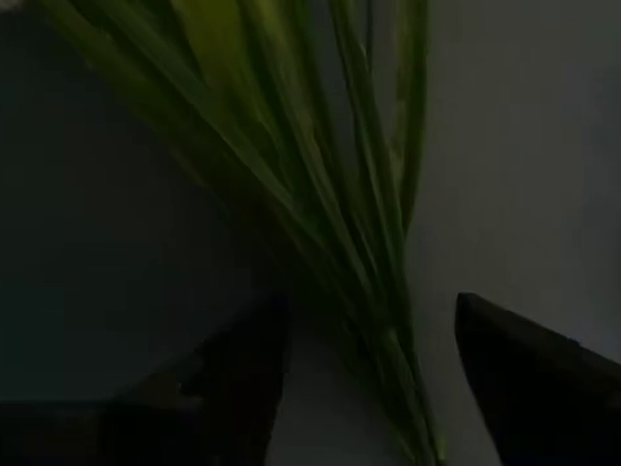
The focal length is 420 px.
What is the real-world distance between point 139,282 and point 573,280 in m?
0.13

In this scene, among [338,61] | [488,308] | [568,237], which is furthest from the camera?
[568,237]

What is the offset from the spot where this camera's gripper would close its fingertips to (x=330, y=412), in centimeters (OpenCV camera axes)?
(-1.1, 2.9, 0.6)

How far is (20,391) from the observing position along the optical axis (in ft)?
0.32

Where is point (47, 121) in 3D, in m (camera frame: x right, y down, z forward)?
(-0.058, -0.025, 0.096)

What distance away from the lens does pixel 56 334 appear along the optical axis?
0.10 m

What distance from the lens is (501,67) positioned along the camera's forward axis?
123mm

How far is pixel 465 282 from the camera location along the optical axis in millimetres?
124

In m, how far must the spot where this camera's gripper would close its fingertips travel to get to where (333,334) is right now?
0.01

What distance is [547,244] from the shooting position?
0.13 meters

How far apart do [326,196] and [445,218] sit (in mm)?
40

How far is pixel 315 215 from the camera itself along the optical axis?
0.10 meters

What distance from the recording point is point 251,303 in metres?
0.10

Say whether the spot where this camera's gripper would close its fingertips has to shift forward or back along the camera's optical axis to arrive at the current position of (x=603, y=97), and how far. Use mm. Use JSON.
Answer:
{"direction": "forward", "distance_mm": 24}

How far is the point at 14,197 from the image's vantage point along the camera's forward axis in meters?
0.10

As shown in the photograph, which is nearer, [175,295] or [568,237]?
[175,295]

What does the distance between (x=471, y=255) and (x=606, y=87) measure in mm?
74

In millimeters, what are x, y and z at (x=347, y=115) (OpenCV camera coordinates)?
(10, -30, 109)

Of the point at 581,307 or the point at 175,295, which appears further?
the point at 581,307

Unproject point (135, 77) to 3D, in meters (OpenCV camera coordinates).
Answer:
(-0.039, -0.035, 0.096)

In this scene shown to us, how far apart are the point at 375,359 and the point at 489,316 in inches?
1.44

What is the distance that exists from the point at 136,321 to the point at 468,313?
7.8 centimetres

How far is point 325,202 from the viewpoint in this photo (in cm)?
10.4

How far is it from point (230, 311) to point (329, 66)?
6.7cm

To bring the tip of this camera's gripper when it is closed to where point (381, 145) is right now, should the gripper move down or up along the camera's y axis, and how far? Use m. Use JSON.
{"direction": "up", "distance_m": 0.043}

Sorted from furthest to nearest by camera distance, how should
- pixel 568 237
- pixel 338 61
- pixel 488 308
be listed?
pixel 568 237 > pixel 338 61 > pixel 488 308
